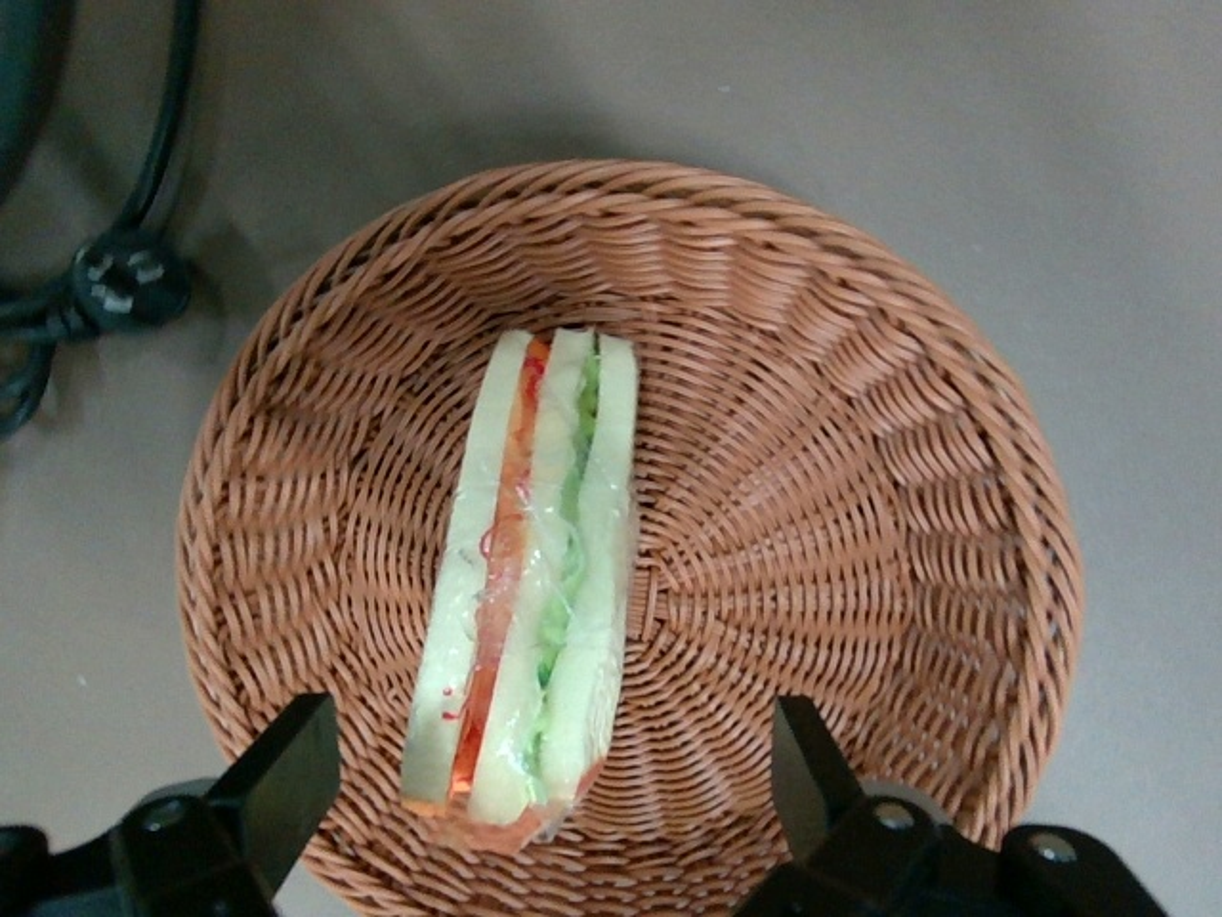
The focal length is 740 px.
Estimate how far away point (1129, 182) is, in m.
0.25
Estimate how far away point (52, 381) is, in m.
0.30
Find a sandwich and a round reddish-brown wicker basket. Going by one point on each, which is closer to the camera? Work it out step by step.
Sandwich: pixel (529, 598), depth ≈ 19.5 cm
Round reddish-brown wicker basket: pixel (841, 478), depth ≈ 26.2 cm
Compare the depths: 19.5 < 26.2
Closer to the camera: sandwich
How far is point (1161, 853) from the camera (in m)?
0.29
